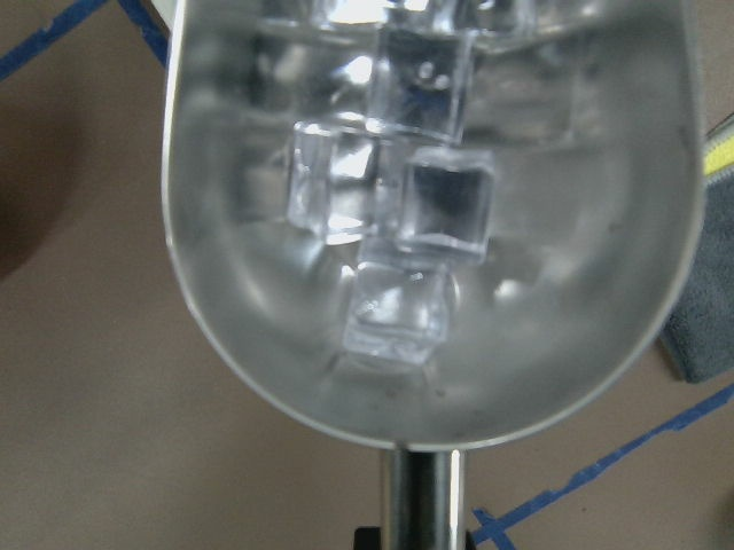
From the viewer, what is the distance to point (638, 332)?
9.4 centimetres

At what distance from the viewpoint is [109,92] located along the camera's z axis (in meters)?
0.288

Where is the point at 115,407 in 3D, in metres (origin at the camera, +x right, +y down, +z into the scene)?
(-0.155, 0.082, 0.325)

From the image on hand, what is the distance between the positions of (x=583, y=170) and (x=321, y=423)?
0.231 ft

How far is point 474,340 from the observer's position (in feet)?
0.308

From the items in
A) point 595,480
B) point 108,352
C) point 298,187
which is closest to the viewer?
point 298,187

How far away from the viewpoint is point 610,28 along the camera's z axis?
100 mm

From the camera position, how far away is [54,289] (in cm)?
31.0

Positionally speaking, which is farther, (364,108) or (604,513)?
(604,513)

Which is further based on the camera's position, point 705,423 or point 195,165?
point 705,423

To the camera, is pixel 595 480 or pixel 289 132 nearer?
pixel 289 132

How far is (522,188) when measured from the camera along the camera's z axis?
0.104m

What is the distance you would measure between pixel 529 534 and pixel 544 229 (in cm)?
31.3

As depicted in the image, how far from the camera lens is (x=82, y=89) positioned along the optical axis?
288 mm

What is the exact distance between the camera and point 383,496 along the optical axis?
83 millimetres

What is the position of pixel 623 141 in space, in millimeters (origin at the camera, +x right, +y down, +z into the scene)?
(51, -27, 107)

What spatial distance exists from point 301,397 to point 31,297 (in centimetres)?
29.1

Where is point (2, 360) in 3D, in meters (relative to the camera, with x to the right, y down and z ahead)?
(-0.220, 0.052, 0.318)

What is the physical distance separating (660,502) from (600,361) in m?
0.327

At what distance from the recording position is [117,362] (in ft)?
1.048

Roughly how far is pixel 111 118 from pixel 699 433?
401 mm

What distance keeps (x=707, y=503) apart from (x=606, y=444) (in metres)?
0.084

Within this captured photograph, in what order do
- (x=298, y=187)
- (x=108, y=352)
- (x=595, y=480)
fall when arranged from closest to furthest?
(x=298, y=187) < (x=108, y=352) < (x=595, y=480)
